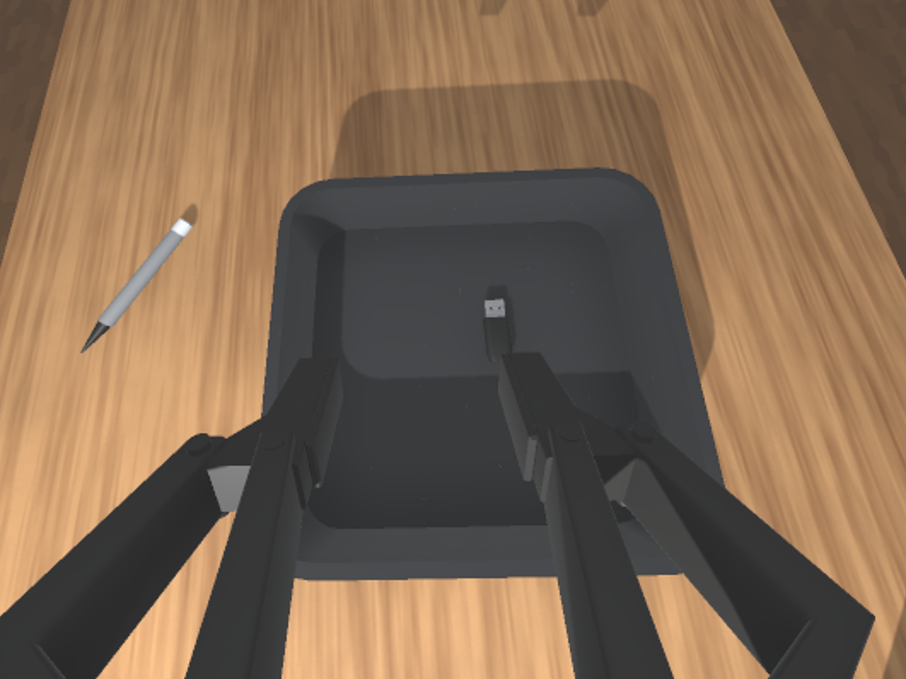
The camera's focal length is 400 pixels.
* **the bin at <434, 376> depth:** 252 millimeters.
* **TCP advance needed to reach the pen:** 161 millimeters.
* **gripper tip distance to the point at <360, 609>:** 188 millimeters.
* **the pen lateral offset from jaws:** 190 millimeters to the left.
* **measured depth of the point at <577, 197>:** 251 millimeters.
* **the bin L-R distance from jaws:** 10 millimeters to the right.
